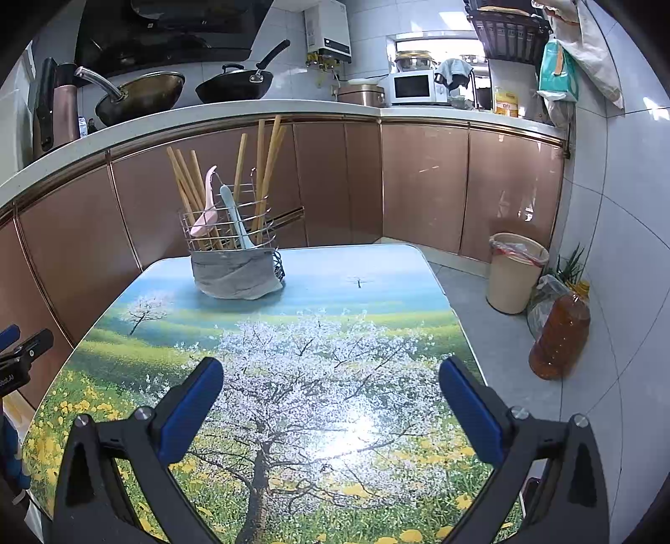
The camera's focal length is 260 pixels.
**Question:** Estimate the camera's range to the bin at (515, 272). In centimeters, please. Answer in a sentence.
**Answer:** The z-distance from the camera to the bin at (515, 272) is 79.5 centimeters.

**Question:** The pink spoon at (204, 223) closer than the table at (377, 293)? (Y/N)
**Answer:** Y

**Question:** Please tell me whether the surface at (275, 151) or the surface at (431, 401) is farther from the camera. Answer in a sentence.
**Answer:** Of the two, the surface at (275, 151) and the surface at (431, 401), the farther is the surface at (275, 151).

